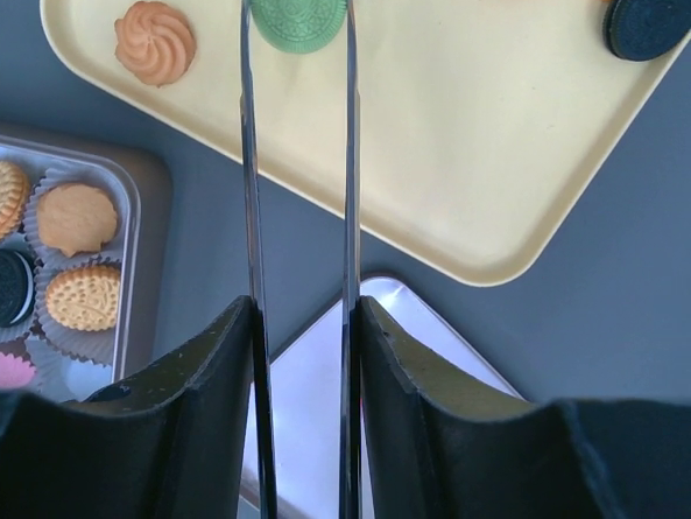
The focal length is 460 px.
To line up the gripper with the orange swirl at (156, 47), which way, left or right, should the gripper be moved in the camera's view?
Left
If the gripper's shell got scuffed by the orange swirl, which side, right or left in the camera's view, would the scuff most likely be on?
Left
